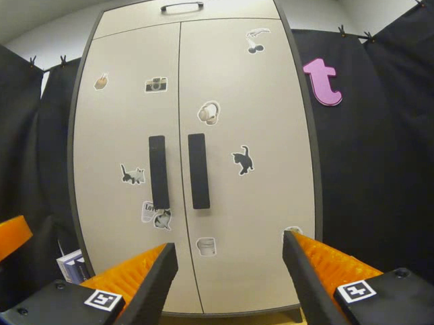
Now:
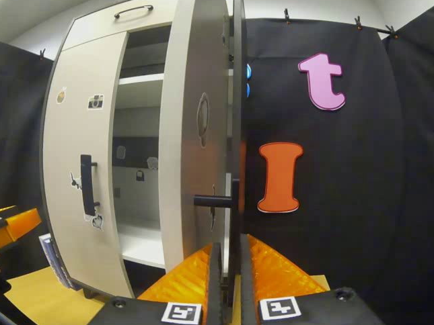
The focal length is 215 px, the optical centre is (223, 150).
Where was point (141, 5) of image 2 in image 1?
[189, 1]
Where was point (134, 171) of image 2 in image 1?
hidden
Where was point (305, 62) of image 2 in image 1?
[306, 65]
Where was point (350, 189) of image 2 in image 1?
[358, 172]
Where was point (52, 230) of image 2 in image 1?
[86, 245]
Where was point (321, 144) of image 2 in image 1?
[328, 135]
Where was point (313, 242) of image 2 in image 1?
[335, 225]
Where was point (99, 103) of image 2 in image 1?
[161, 85]
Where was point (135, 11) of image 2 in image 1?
[184, 6]
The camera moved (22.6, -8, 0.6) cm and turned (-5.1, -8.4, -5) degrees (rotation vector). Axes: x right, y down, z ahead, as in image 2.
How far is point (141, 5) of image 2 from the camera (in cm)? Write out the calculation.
Same point in image 1: (189, 1)
Lens distortion: too large to triangulate
Depth by eye ≈ 42.1 cm
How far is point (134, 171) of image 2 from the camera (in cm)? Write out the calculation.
Same point in image 1: hidden, so can't triangulate
Depth by eye ≈ 75.0 cm
